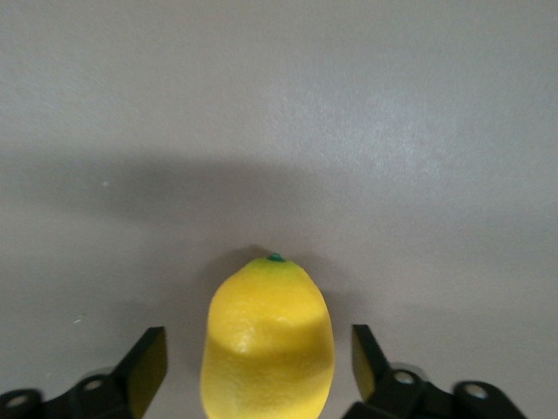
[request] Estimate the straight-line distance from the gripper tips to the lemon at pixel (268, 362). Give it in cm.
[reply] ~2.9cm.
